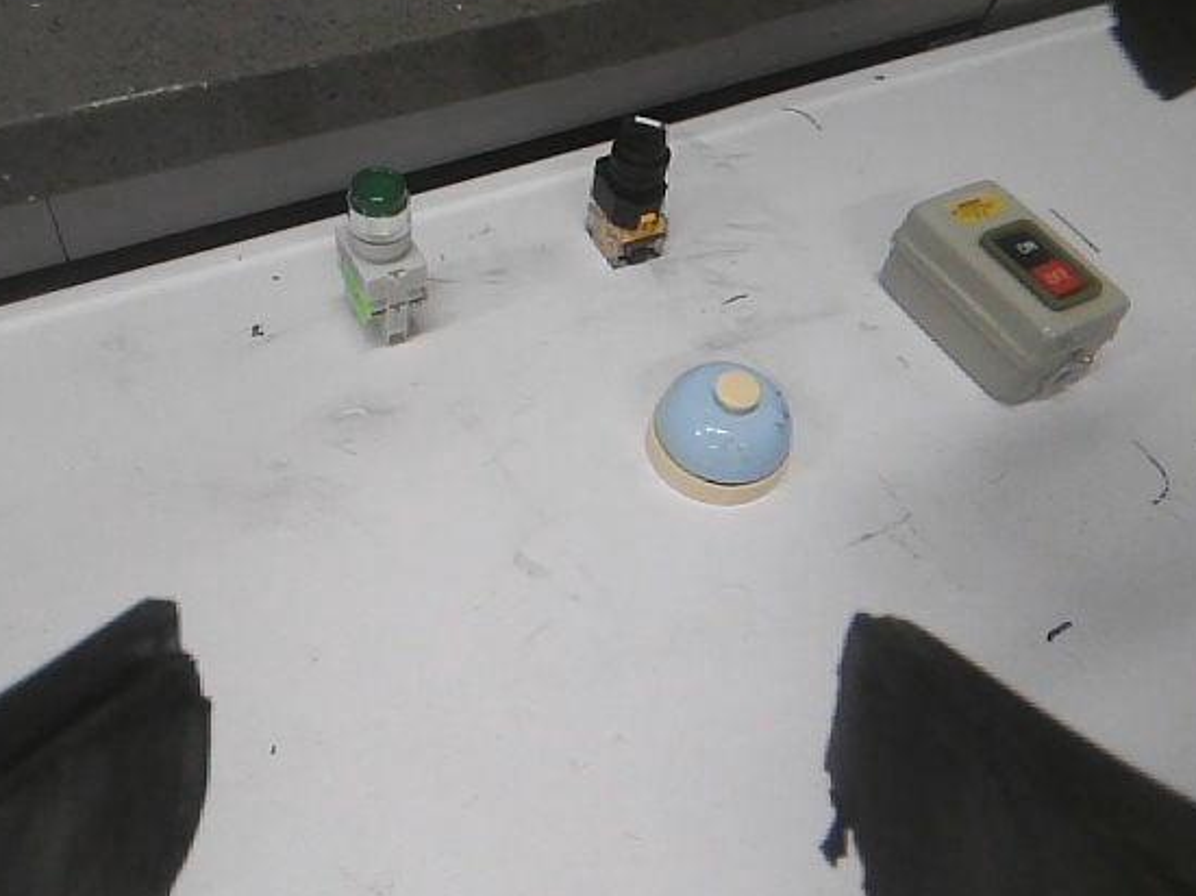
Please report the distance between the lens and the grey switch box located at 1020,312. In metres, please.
Approx. 0.477 m.
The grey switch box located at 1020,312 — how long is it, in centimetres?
Approx. 11.0 cm.
